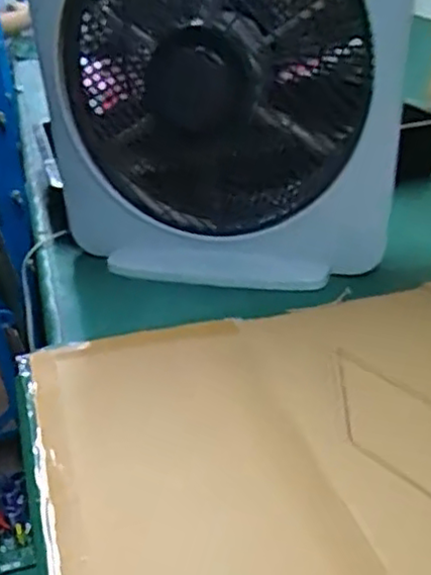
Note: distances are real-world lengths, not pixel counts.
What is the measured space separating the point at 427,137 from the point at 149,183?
0.441 m

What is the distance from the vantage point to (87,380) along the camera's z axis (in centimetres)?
60.2

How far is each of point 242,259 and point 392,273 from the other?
0.162m

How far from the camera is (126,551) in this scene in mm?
430

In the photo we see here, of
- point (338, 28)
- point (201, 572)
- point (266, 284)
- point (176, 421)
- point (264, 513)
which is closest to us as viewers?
point (201, 572)

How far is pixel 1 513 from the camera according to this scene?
1.031 m

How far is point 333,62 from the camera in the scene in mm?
694

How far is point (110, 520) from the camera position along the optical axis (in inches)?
17.83

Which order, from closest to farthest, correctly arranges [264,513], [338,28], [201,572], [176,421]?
[201,572] → [264,513] → [176,421] → [338,28]

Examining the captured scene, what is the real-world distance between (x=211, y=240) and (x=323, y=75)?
7.88 inches

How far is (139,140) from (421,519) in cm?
48.7

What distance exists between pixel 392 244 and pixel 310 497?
449mm

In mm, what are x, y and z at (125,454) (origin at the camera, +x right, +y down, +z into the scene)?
(-71, 131, 514)

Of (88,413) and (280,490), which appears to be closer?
(280,490)

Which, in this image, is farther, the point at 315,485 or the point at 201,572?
the point at 315,485

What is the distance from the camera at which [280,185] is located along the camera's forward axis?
74.7 cm

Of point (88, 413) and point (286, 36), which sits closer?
point (88, 413)

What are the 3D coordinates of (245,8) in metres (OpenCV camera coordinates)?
(0.025, -0.257, 0.695)

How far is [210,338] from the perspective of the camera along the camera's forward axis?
661mm

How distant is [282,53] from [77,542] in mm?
502

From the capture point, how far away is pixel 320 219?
749 millimetres

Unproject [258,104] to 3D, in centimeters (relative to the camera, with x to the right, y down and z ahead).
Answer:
(3.8, -16.9, 68.9)

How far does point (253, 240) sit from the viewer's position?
0.776 meters
